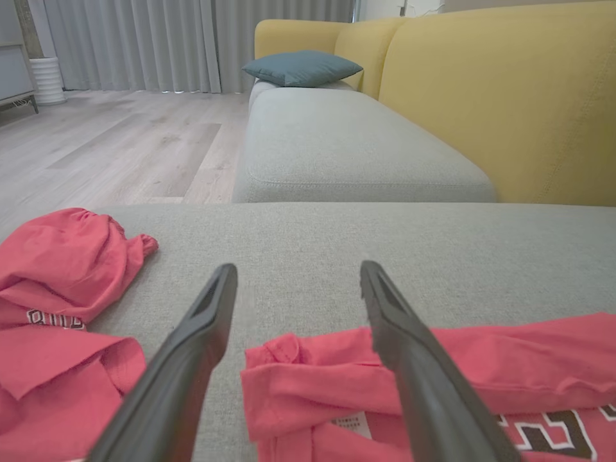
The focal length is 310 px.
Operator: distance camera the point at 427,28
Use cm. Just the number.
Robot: 114.2
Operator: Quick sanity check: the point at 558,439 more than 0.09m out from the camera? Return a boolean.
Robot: True
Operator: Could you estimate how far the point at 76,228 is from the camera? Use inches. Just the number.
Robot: 12.5
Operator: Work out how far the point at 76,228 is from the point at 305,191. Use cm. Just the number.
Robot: 38.9
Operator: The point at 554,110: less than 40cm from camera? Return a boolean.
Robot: False
